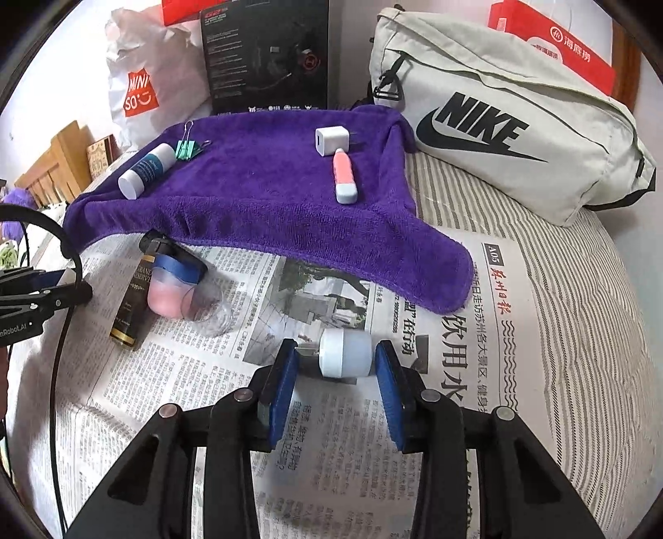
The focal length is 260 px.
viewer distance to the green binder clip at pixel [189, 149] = 25.2 cm
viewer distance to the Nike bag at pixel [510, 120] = 16.6 cm
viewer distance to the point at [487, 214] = 20.4 cm
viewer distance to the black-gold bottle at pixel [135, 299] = 12.5 cm
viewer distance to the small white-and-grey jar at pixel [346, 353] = 10.9 cm
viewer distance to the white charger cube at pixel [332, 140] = 23.0 cm
